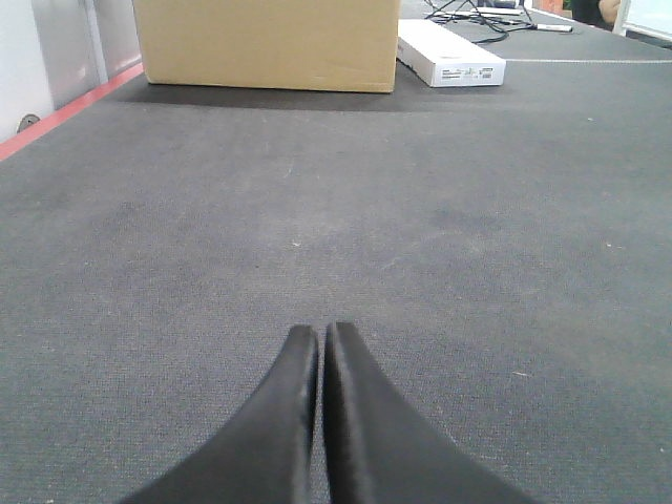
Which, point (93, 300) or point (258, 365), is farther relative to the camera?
point (93, 300)

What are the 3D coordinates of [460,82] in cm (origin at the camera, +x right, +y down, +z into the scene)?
(26.1, -28.0, 99.7)

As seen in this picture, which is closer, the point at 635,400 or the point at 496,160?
the point at 635,400

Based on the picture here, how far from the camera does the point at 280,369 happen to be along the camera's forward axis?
3.74 inches

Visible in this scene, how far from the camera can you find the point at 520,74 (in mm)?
1115

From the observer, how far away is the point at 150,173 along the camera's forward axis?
24.05 inches

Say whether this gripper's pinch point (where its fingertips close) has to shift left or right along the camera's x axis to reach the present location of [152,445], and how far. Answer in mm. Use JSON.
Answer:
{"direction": "left", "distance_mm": 92}

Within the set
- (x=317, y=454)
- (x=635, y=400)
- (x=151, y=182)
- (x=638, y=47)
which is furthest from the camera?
(x=638, y=47)

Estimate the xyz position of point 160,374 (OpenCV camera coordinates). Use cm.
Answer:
(-10.2, 9.1, 32.6)

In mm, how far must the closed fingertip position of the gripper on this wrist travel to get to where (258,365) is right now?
224

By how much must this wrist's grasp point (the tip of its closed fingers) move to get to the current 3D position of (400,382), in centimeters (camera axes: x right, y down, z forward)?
(4.7, 6.5, 20.1)

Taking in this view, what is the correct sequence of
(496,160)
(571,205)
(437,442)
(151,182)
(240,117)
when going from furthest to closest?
(240,117) → (496,160) → (151,182) → (571,205) → (437,442)

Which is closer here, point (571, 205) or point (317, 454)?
point (317, 454)

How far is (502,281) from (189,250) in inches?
10.46

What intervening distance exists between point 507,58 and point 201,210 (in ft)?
3.395

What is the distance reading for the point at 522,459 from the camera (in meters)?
0.277

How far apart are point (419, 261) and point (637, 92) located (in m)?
0.799

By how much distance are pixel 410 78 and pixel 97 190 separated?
706 millimetres

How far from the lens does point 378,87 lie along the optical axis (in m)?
0.947

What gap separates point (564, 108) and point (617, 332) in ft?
2.023

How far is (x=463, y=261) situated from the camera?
0.445 metres

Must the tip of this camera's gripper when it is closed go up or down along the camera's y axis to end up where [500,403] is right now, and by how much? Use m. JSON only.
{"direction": "down", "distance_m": 0.074}

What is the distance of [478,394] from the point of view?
1.034 feet

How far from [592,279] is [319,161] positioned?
345mm

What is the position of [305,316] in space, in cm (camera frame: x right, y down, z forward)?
(-1.4, 6.4, 37.7)

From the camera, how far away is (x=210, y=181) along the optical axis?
59.4 centimetres

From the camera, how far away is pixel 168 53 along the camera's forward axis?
942 mm
